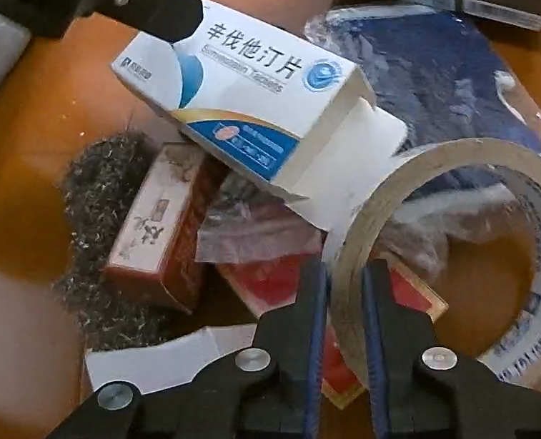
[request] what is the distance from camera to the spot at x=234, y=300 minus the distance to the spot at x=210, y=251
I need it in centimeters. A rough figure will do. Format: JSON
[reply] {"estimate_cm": 3}
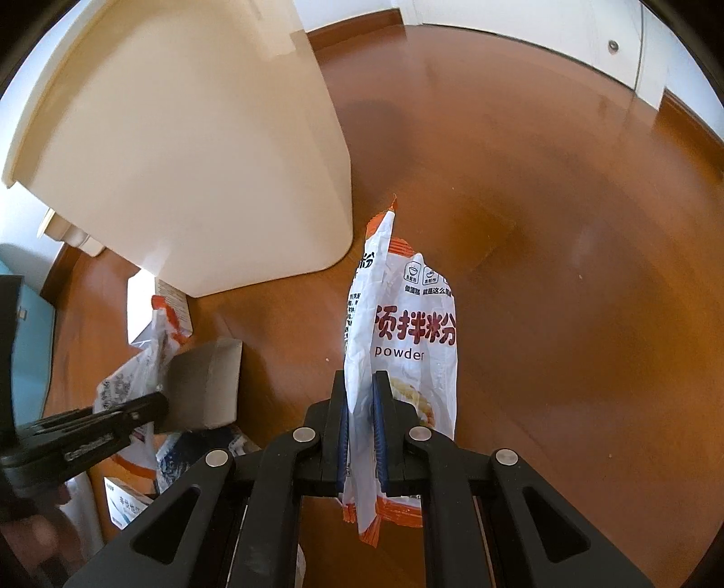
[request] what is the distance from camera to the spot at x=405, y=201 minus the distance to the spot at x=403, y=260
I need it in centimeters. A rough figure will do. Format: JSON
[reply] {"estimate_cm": 10}
